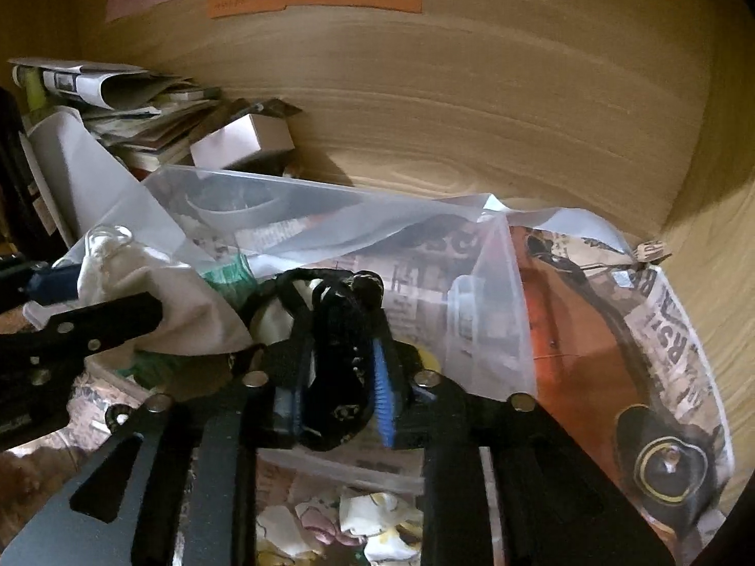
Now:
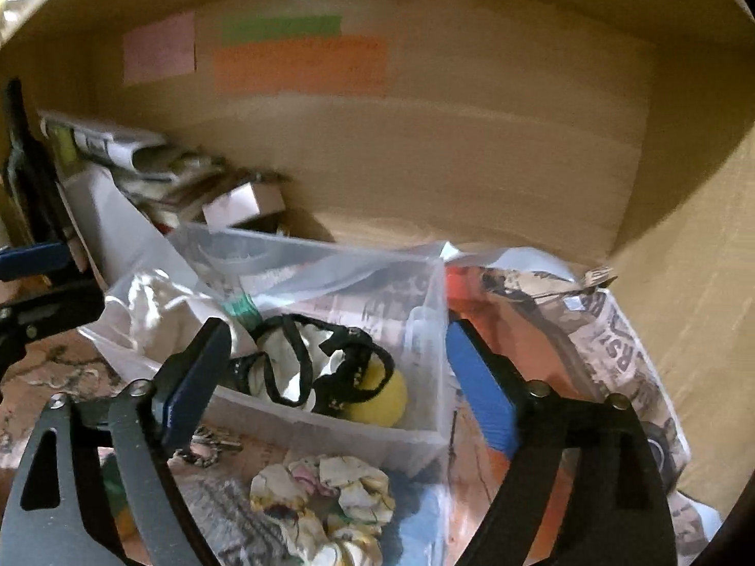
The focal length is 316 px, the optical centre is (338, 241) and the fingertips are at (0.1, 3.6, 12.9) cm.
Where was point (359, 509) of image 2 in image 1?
[392, 562]
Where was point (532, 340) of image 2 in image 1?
[590, 322]
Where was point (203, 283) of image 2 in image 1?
[190, 242]
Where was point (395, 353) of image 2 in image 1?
[436, 337]
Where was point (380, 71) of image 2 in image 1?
out of view
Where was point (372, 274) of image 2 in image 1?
[403, 229]
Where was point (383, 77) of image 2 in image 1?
out of view
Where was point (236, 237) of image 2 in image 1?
[231, 181]
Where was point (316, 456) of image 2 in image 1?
[334, 491]
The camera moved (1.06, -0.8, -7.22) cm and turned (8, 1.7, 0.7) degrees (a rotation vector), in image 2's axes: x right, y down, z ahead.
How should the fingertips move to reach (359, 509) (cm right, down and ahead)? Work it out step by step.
In image 1: (392, 562)
Lens distortion: too large to triangulate
Estimated depth ~ 13.2 cm
Right of the camera ~ 1.2 cm
Down from the camera ~ 15.3 cm
Offset = (right, down, depth) - fingertips = (1.2, 15.3, 13.2) - (0.1, 3.6, 12.9) = (1.1, 11.7, 0.3) cm
Between the fingers? no
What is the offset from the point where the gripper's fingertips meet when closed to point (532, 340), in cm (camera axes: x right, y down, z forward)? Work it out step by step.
In image 1: (590, 322)
Lens distortion: too large to triangulate
Estimated depth ~ 26.8 cm
Right of the camera ~ 19.9 cm
Down from the camera ~ 10.1 cm
Offset = (right, down, depth) - fingertips = (19.9, 10.1, 26.8) - (0.1, 3.6, 12.9) = (19.8, 6.5, 13.9) cm
Between the fingers? no
